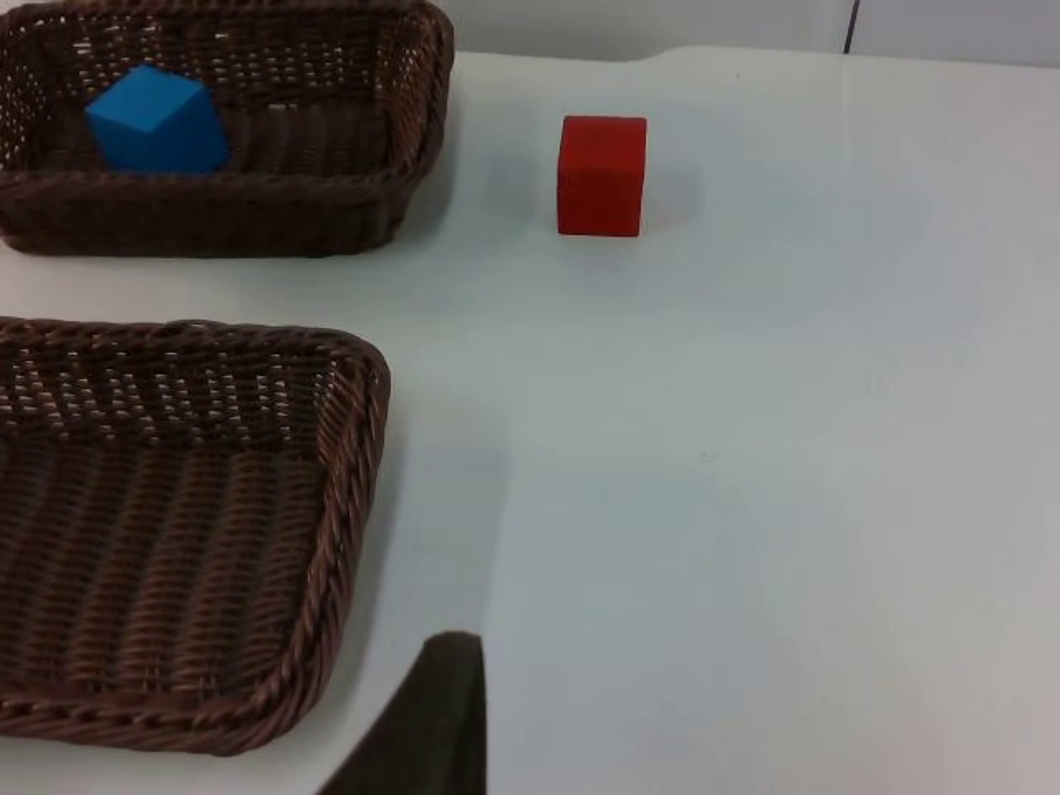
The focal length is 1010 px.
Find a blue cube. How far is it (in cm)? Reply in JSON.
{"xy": [156, 125], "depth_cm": 56.3}
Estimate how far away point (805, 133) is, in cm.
65.7
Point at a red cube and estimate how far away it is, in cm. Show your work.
Pixel: (602, 149)
Endpoints: (598, 236), (604, 118)
Size in pixels = √((604 - 598)² + (236 - 118)²) = 118 px
True size ≈ 6.6 cm
Distance = focal length · true size / size in pixels = 1010 · 6.6 / 118 = 56.5 cm
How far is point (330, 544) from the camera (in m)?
0.387
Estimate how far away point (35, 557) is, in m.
0.454
